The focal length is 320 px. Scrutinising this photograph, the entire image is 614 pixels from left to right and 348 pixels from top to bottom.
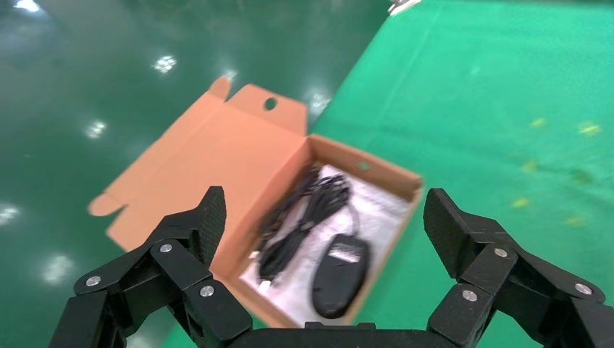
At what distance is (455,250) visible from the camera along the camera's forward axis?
0.415ft

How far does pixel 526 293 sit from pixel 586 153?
1.308 ft

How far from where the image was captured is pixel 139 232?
43.1 centimetres

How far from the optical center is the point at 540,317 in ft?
0.32

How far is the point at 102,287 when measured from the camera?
0.293ft

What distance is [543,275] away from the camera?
0.10 metres

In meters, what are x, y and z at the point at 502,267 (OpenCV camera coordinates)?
(0.059, 0.028, 0.096)

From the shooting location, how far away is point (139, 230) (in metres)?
0.43

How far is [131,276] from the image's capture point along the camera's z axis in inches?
3.85

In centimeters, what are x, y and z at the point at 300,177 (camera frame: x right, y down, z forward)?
(-1.0, -0.1, 45.4)

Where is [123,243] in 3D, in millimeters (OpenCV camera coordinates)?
(-250, 89, 425)

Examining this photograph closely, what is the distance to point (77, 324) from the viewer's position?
0.08 meters

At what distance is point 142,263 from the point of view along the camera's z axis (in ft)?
0.34
